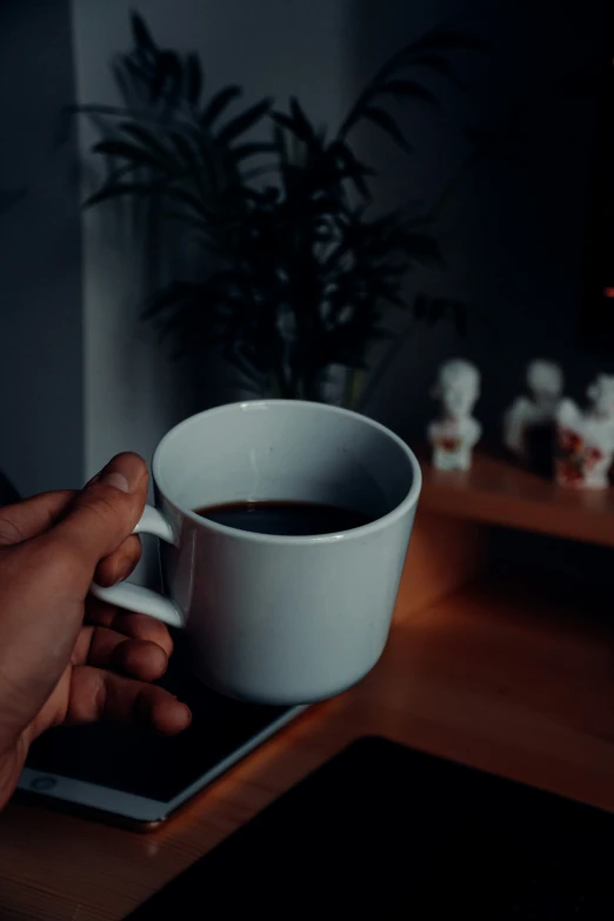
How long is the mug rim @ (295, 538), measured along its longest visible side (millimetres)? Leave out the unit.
102
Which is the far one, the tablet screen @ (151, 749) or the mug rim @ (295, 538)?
tablet screen
